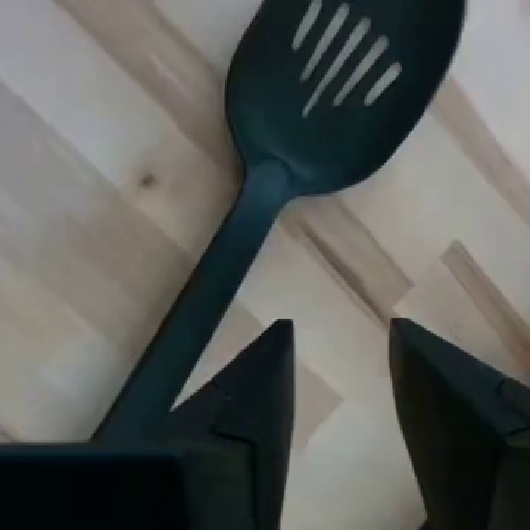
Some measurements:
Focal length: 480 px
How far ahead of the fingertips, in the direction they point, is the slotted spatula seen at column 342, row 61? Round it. 9 cm
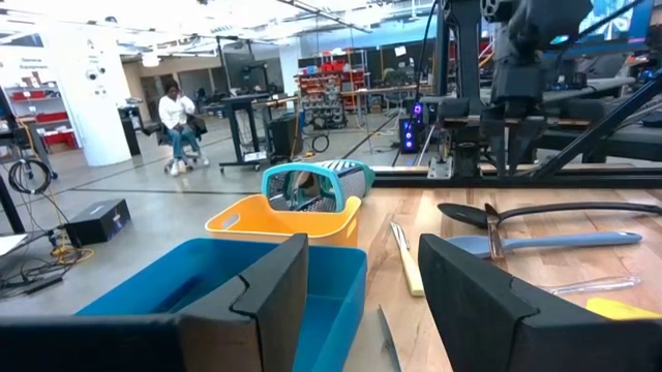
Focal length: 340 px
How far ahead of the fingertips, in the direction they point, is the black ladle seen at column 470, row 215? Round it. 34 cm
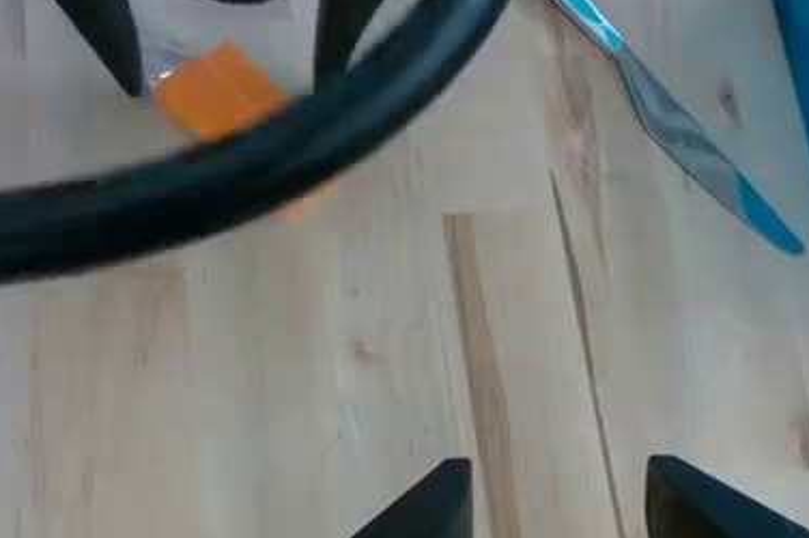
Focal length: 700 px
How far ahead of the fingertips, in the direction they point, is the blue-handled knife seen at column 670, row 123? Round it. 20 cm
